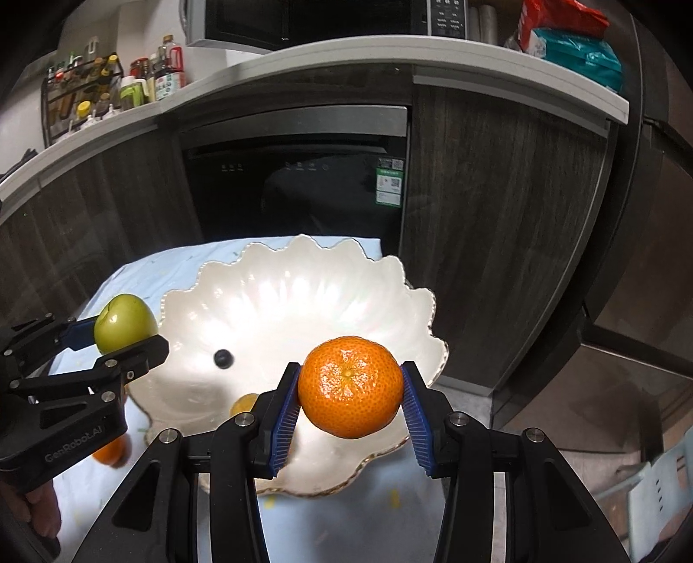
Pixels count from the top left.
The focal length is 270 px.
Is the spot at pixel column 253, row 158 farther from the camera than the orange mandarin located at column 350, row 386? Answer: Yes.
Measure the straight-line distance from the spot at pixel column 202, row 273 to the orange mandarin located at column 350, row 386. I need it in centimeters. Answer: About 26.3 centimeters.
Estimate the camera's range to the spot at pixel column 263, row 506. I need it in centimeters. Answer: About 15.3 centimeters.
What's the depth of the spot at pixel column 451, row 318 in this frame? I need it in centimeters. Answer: About 54.1 centimeters.
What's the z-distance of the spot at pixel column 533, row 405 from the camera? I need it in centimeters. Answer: About 43.0 centimeters.
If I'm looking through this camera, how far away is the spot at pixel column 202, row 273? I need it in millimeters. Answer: About 281 millimeters.
